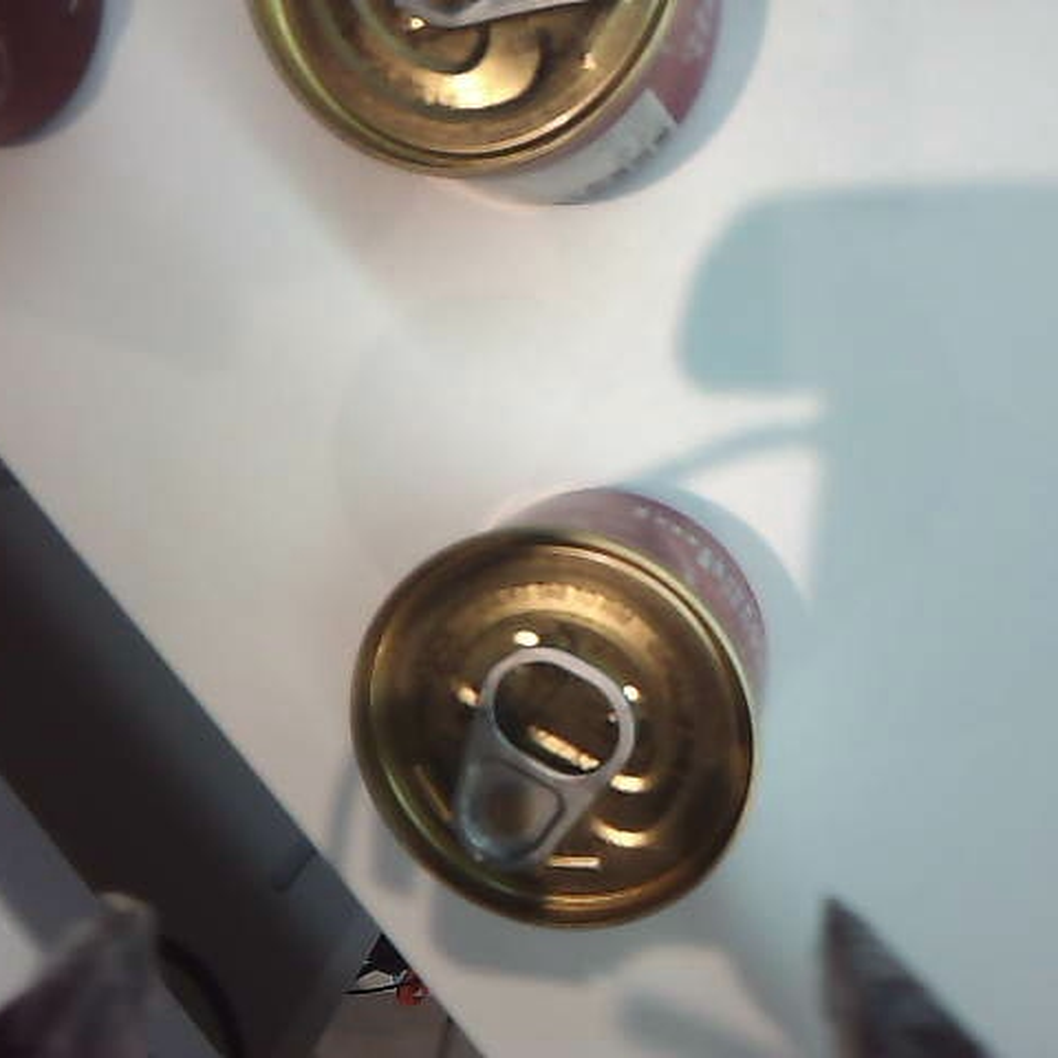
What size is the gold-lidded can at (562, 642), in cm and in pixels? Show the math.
Real size ≈ 6.2 cm
Endpoints: (530, 920), (580, 491)
Size in the image = √((580 − 530)² + (920 − 491)²) = 432 px
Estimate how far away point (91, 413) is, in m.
0.18
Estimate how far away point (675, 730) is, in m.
0.12
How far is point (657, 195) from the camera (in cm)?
14.9
